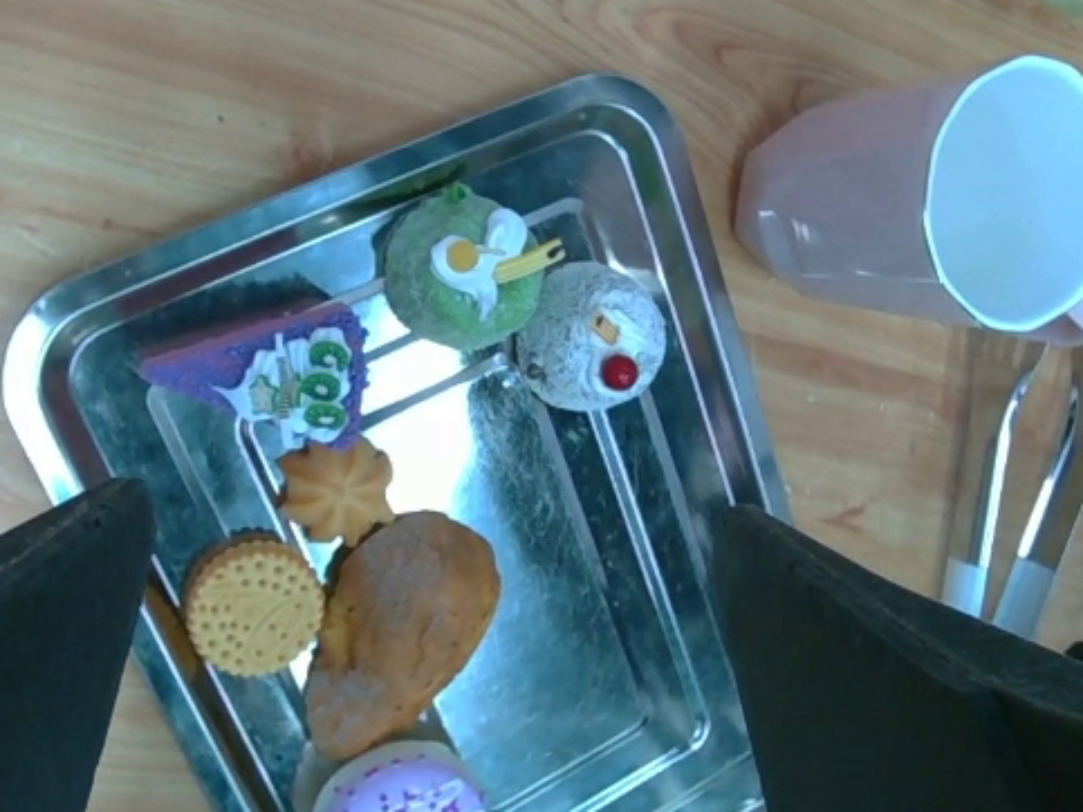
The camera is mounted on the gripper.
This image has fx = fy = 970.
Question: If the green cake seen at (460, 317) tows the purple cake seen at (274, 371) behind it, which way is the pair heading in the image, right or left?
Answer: right

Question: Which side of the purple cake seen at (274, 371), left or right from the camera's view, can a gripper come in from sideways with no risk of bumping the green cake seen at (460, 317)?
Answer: left

